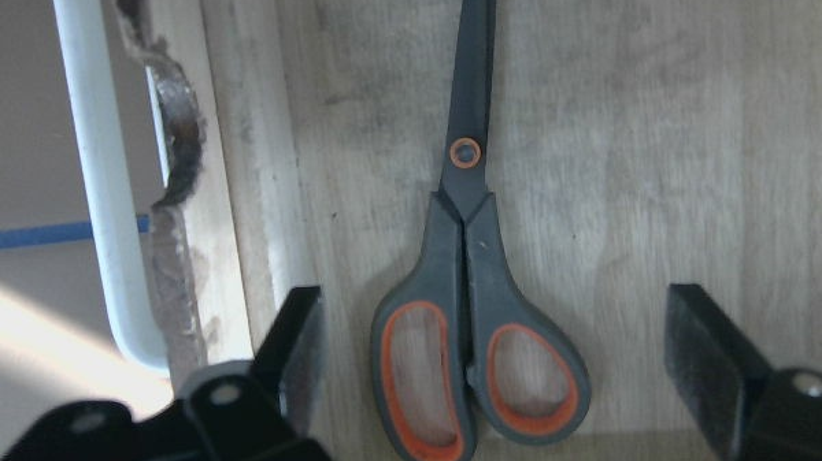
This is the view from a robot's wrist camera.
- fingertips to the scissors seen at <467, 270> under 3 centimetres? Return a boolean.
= False
